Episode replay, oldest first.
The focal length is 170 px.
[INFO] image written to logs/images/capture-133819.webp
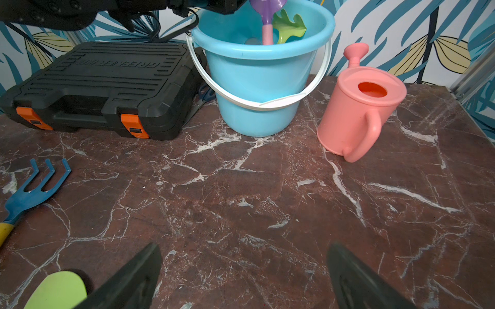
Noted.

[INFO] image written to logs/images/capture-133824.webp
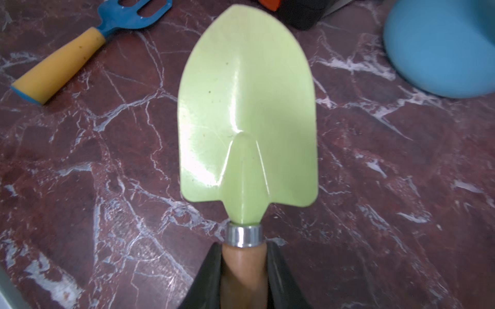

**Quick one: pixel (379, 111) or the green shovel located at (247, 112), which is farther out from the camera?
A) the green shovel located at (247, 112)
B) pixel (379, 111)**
B)

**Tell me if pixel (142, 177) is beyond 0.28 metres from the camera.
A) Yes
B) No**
B)

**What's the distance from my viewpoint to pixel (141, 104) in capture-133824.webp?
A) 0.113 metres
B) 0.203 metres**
B)

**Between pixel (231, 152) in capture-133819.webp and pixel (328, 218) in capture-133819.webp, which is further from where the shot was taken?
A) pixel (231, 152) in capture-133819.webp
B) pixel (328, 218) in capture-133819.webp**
A)

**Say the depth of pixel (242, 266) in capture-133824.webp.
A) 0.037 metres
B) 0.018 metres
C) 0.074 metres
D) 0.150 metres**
C)

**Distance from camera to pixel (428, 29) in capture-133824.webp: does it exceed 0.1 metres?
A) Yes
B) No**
A)

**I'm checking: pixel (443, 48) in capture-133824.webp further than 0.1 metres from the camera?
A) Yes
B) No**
A)

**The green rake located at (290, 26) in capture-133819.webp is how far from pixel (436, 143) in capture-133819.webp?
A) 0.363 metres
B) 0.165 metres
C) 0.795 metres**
A)

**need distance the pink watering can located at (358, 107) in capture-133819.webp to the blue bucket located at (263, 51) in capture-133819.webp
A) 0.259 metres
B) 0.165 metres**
B)

